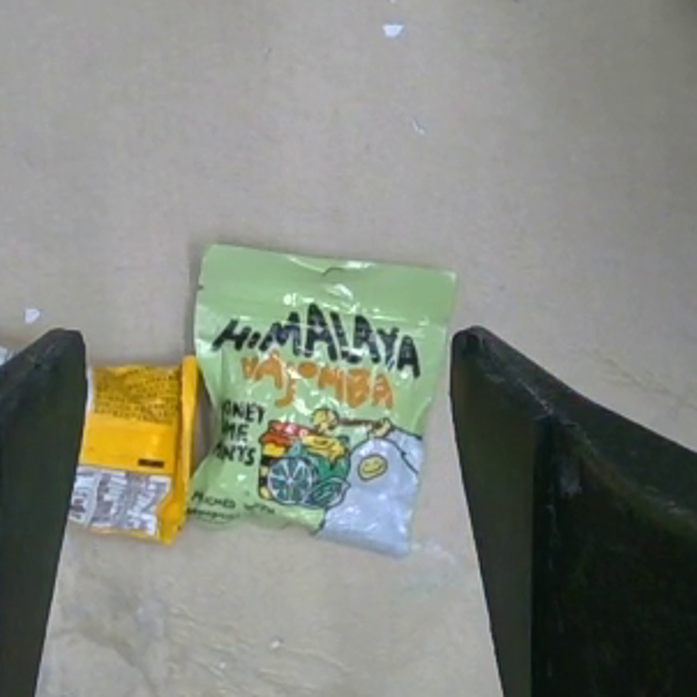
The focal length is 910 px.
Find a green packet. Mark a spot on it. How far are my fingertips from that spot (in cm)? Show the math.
Where the fingertips would meet: pixel (266, 346), depth: about 15.0 cm
Green packet: pixel (317, 351), depth: about 31.4 cm
Ahead = object depth - fingertip depth = 31.4 - 15.0 = 16.4 cm
Right of the fingertips: about 1.6 cm
Down from the fingertips: about 1.9 cm
Total distance = sqrt(ahead^2 + right^2 + down^2) = sqrt(16.4^2 + 1.6^2 + 1.9^2) = 16.6 cm
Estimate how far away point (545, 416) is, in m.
0.10
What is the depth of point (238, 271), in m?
0.31
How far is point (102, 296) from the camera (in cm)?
32.0
